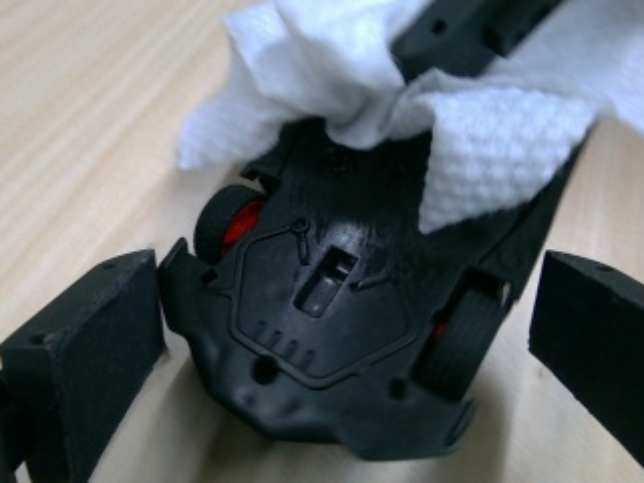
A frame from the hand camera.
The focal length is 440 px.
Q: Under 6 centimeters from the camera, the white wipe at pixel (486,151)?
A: nope
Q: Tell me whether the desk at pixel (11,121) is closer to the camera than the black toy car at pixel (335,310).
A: nope
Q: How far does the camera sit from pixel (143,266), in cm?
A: 8.0 centimeters.
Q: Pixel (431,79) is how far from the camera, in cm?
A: Maybe 8.7 centimeters.
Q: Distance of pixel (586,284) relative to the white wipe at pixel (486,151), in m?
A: Approximately 0.029 meters.
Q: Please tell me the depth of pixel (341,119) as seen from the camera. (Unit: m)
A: About 0.084 meters from the camera.
